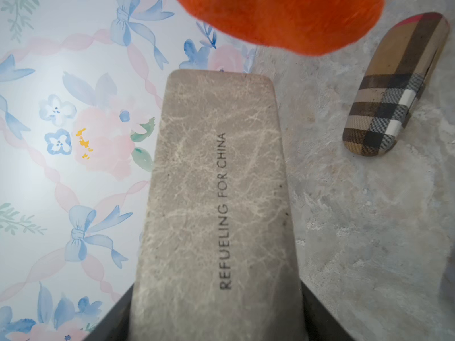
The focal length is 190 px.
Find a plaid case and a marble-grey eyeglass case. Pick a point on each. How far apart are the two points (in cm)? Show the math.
Plaid case: at (393, 88), depth ≈ 22.9 cm
Marble-grey eyeglass case: at (215, 191), depth ≈ 8.4 cm
Gap across the image ≈ 23.4 cm
Depth gap = 22.9 - 8.4 = 14.5 cm
Straight-line distance = √(gap across the image² + depth gap²) = √(23.4² + 14.5²) = 27.5 cm
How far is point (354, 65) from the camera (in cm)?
31.8
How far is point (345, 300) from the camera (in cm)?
25.5
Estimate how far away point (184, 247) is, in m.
0.074
